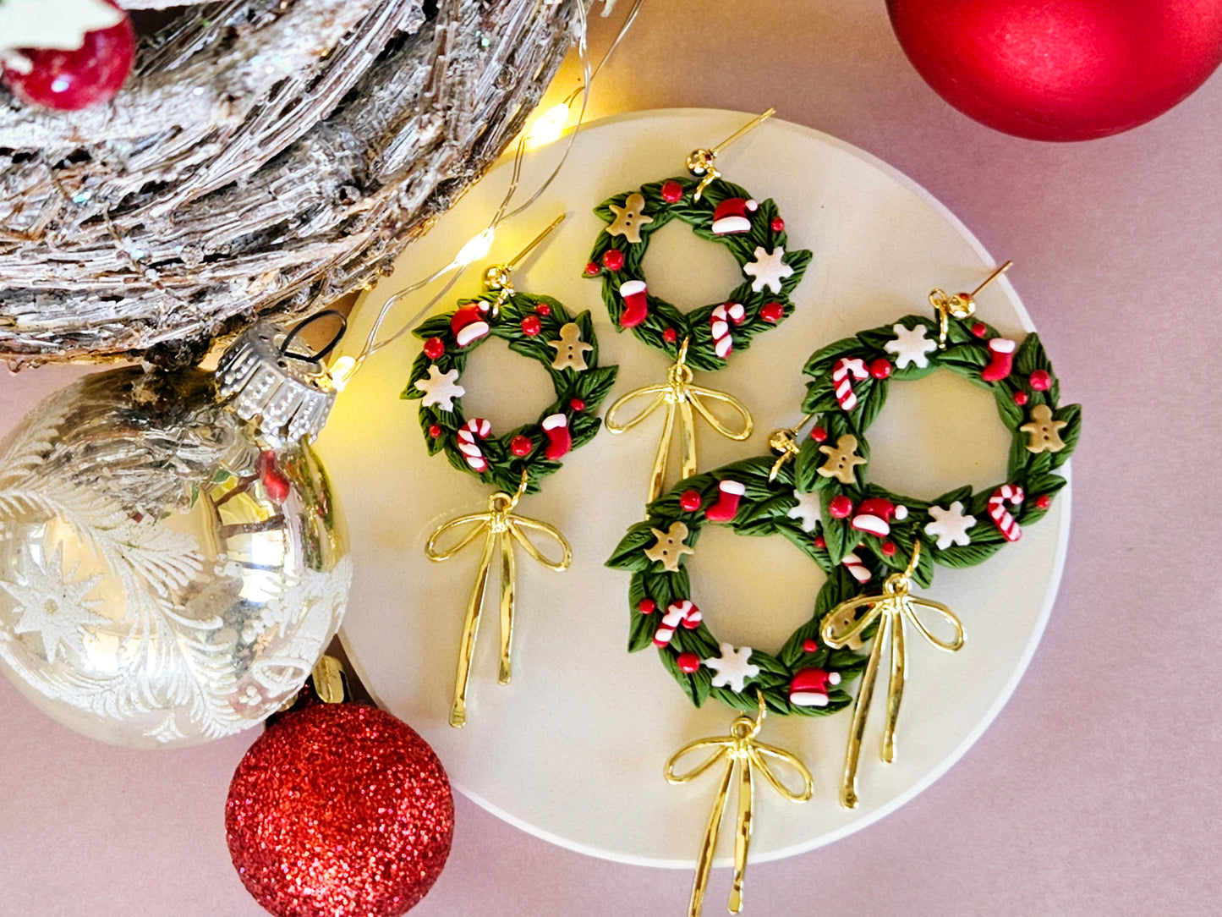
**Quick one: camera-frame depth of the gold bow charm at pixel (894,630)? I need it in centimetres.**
22.7 centimetres.

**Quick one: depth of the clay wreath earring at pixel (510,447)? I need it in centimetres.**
23.3 centimetres.

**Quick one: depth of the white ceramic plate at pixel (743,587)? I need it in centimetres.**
23.4 centimetres.

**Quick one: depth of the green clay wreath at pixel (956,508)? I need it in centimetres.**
22.6 centimetres.

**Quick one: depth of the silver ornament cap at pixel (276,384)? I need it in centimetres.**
19.5 centimetres.

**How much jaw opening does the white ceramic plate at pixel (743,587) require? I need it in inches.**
4.1 inches.

